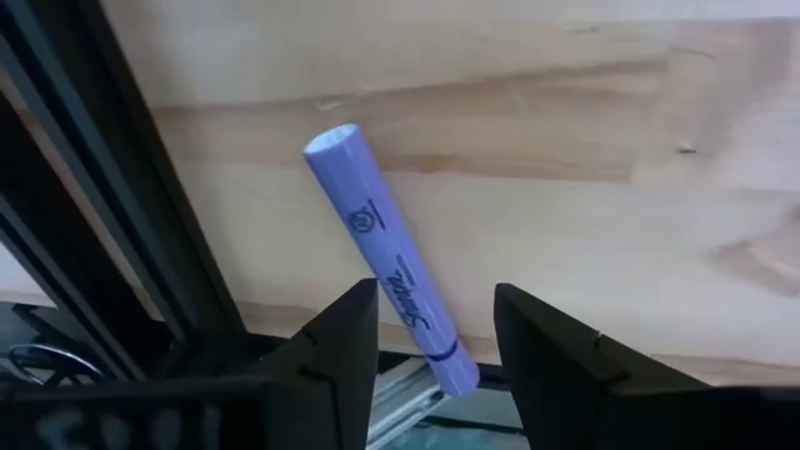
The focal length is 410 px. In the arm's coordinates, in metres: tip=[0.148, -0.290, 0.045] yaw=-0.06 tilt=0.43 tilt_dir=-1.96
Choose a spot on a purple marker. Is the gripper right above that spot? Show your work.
Purple marker: pixel (390, 258)
Spot straight below the gripper: (449, 212)
Offset right in the image: about -0.018 m
Offset up in the image: about -0.008 m
Image right, in the arm's axes = (cos(yaw), sin(yaw)) = (cos(-0.06), sin(-0.06)) = (0.998, -0.060)
Image up, in the arm's axes = (-sin(yaw), cos(yaw)) = (0.060, 0.998)
Move = offset right * image right + offset up * image up = -0.018 * (0.998, -0.060) + (-0.008) * (0.060, 0.998) = (-0.018, -0.007) m
New position = tip + move = (0.148, -0.290) + (-0.018, -0.007) = (0.130, -0.297) m
Length of the move = sqrt((-0.018)^2 + (-0.007)^2) = 0.019 m
Lined up (within 0.02 m)? 0.019 < 0.02, so yes
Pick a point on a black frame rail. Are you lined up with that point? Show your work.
Black frame rail: pixel (138, 238)
Spot straight below the gripper: (449, 212)
Offset right in the image: about -0.112 m
Offset up in the image: about -0.015 m
Image right, in the arm's axes = (cos(yaw), sin(yaw)) = (cos(-0.06), sin(-0.06)) = (0.998, -0.060)
Image up, in the arm's axes = (-sin(yaw), cos(yaw)) = (0.060, 0.998)
Move = offset right * image right + offset up * image up = -0.112 * (0.998, -0.060) + (-0.015) * (0.060, 0.998) = (-0.113, -0.008) m
New position = tip + move = (0.148, -0.290) + (-0.113, -0.008) = (0.035, -0.298) m
Length of the move = sqrt((-0.113)^2 + (-0.008)^2) = 0.113 m
Lined up (within 0.02 m)? 0.113 >= 0.02, so no
